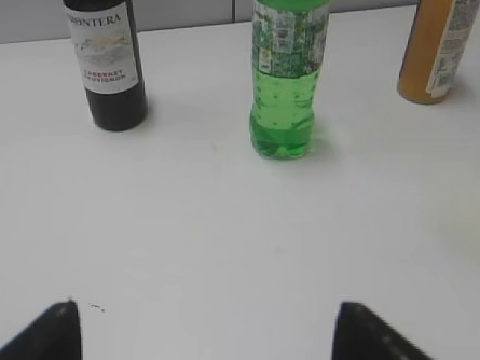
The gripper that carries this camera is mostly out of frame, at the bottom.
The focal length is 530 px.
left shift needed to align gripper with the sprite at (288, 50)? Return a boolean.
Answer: false
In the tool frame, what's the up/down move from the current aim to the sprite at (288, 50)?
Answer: up: 4 cm
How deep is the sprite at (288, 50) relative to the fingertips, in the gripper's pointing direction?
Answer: around 31 cm
